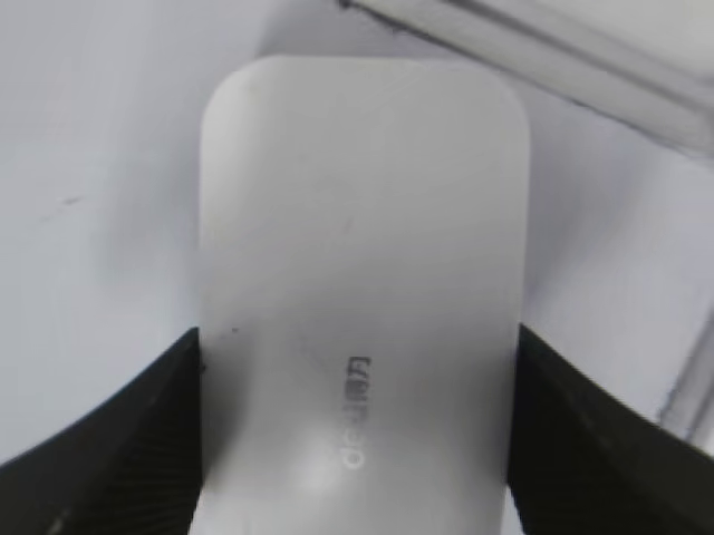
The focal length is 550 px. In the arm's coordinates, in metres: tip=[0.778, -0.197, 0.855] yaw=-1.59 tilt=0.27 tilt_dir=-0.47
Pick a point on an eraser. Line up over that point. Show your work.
Eraser: pixel (363, 280)
Spot straight below the gripper: (354, 361)
Error right in the image ≈ 0.000 m
Error up in the image ≈ 0.022 m
Image right, in the arm's axes = (cos(yaw), sin(yaw)) = (cos(-1.59), sin(-1.59)) = (-0.019, -1.000)
Image up, in the arm's axes = (-sin(yaw), cos(yaw)) = (1.000, -0.019)
Move = error right × image right + error up × image up = 0.000 × (-0.019, -1.000) + 0.022 × (1.000, -0.019) = (0.022, 0.000) m
New position = tip + move = (0.778, -0.197) + (0.022, 0.000) = (0.800, -0.197) m
Distance to move = √(0.022² + 0.000²) = 0.022 m
Lined up before the move (within 0.02 m)? 0.022 ≥ 0.02, so no
